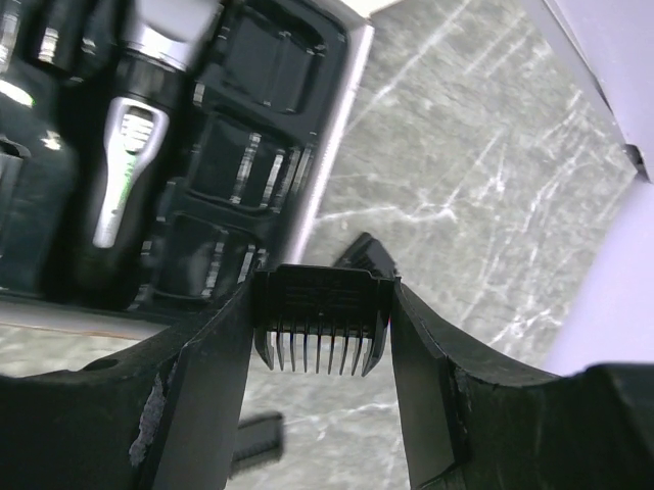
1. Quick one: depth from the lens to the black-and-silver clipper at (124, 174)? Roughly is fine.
20 cm
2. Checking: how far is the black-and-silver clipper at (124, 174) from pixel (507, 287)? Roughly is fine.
38 cm
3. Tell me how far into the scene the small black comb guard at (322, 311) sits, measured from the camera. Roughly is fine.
14 cm
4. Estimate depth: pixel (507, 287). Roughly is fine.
43 cm
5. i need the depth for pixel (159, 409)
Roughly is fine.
7 cm
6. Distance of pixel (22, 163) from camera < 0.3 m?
yes
